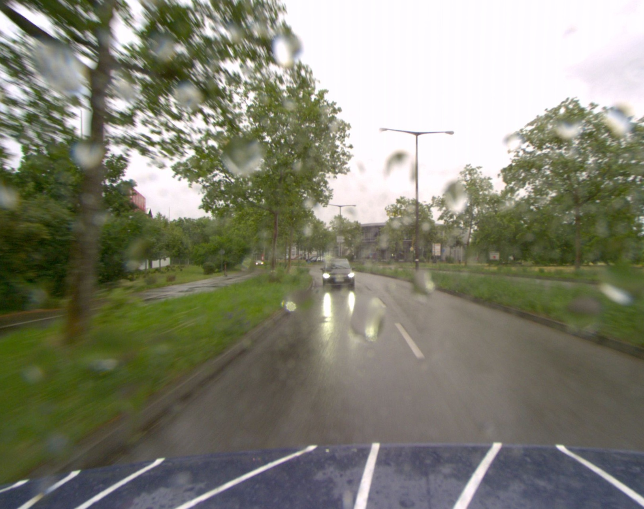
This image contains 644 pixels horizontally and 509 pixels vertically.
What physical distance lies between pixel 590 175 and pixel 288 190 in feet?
62.3

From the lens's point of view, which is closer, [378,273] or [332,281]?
[332,281]

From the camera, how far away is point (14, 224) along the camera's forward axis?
12.0 metres

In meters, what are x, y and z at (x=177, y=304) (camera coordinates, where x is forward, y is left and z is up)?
(11.95, 4.30, -1.55)

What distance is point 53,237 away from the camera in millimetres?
14040

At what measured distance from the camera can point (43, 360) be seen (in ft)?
17.6

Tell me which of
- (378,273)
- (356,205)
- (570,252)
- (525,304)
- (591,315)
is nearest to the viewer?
(591,315)

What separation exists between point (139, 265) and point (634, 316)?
67.9ft

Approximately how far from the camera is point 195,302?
480 inches

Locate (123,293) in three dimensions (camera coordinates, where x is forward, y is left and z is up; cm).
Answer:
(592, 288, -59)

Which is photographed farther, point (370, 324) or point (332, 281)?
point (332, 281)

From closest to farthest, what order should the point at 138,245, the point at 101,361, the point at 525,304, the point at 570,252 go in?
the point at 101,361 → the point at 525,304 → the point at 138,245 → the point at 570,252

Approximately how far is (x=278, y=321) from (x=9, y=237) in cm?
818

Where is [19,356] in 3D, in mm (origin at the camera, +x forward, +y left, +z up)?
(6349, 4572, -1592)

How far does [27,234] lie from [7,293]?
1.76 m

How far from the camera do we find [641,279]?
13.2 metres

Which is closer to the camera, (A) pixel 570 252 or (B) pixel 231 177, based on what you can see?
(B) pixel 231 177

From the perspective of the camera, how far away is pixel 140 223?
1923cm

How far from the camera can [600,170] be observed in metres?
18.7

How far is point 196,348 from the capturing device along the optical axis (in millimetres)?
5655

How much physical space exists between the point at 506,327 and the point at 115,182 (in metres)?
27.4

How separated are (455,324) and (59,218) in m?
13.7

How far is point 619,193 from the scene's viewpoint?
16938 millimetres
